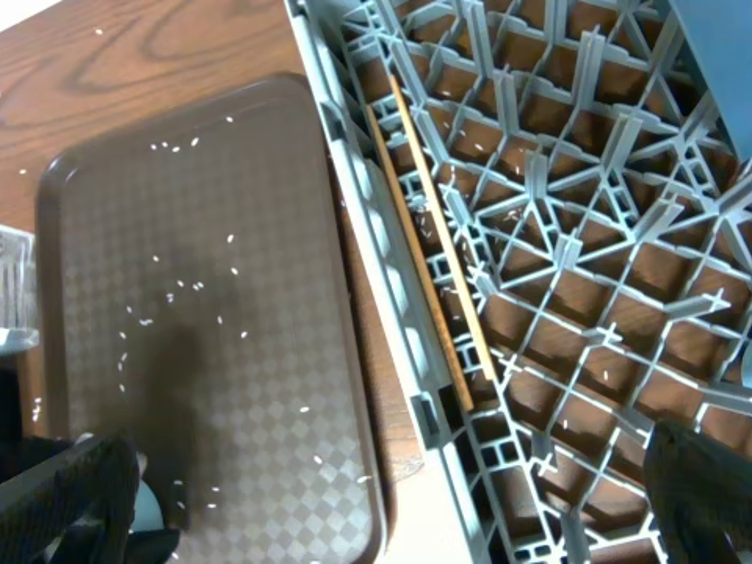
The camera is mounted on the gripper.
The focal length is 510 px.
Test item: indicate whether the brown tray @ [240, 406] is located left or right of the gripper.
left
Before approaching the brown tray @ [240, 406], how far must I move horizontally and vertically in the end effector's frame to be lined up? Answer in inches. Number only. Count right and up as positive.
[-4.7, -7.6]
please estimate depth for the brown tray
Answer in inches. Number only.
16.2
